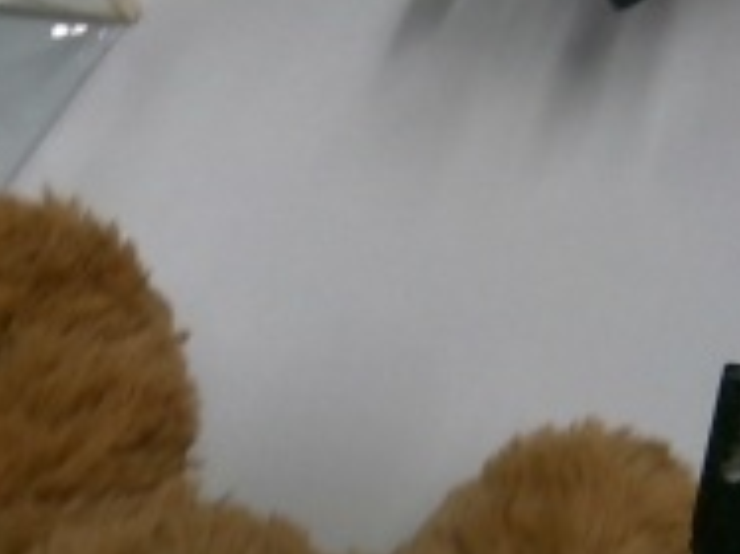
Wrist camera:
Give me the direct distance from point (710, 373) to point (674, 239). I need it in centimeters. about 5.7 cm
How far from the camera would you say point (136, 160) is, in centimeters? about 36.1 cm
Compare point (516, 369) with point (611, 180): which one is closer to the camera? point (516, 369)
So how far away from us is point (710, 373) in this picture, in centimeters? about 28.7 cm
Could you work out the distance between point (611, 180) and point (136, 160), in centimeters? about 19.0 cm
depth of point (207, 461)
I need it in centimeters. about 26.9 cm
